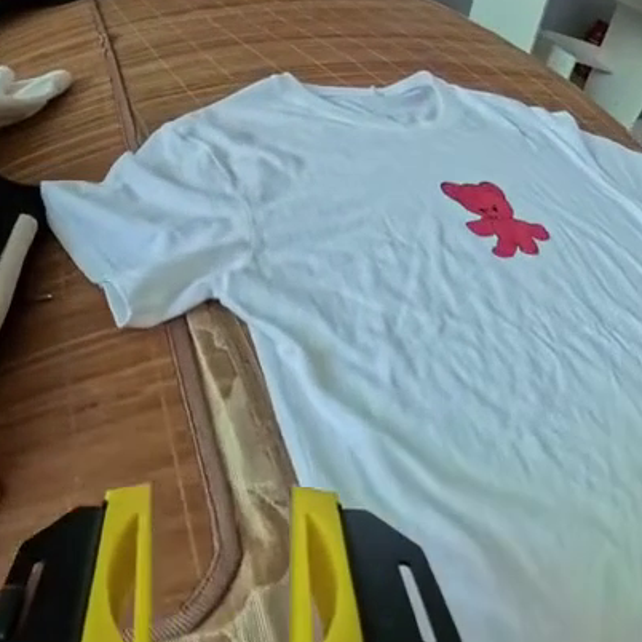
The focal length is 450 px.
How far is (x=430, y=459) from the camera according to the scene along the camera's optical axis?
0.301 m

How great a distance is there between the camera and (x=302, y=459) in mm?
285

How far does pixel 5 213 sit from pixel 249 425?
0.325m

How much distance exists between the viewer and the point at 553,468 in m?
0.310

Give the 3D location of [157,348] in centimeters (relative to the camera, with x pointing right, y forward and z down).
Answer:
(-12.7, 34.2, 1.7)

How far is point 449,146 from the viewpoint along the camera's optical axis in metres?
0.589

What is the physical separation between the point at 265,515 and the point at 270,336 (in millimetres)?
137

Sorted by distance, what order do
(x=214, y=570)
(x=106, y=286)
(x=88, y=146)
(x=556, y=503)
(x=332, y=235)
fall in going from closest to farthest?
(x=214, y=570) → (x=556, y=503) → (x=106, y=286) → (x=332, y=235) → (x=88, y=146)

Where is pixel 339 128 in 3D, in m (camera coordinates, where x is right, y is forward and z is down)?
(0.030, 0.571, -0.243)

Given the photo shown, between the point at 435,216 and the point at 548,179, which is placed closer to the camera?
the point at 435,216

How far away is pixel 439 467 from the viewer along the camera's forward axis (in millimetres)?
298

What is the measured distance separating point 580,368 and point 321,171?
1.047 ft

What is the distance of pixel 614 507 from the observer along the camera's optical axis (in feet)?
0.951

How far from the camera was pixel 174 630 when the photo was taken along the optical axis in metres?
0.202

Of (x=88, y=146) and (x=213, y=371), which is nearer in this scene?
(x=213, y=371)

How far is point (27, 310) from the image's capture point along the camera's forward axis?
363mm

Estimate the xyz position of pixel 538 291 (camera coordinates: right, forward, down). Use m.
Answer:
(0.213, 0.439, -0.042)

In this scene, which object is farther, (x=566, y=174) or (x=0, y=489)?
(x=566, y=174)

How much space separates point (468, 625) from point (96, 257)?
0.413 metres

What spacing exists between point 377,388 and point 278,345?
3.14 inches

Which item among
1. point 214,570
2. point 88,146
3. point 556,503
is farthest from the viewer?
point 88,146

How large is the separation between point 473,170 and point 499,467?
38.9cm

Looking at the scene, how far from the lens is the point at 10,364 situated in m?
0.326
